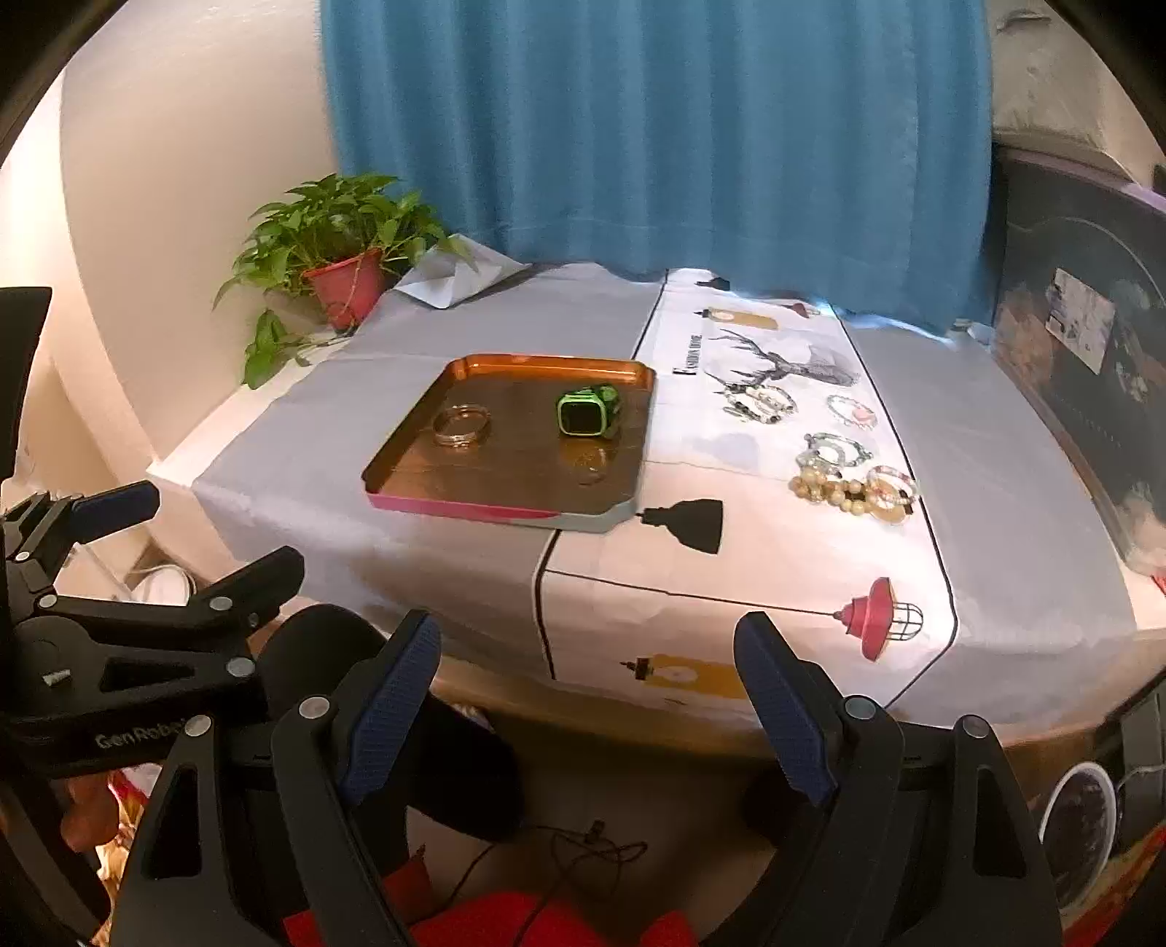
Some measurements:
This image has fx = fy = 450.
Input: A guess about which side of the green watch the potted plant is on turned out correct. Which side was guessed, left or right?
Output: left
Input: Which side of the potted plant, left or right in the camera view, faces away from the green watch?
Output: left
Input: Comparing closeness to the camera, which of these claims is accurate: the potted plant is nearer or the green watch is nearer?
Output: the green watch is nearer
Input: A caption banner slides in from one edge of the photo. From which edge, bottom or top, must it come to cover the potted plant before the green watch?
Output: top
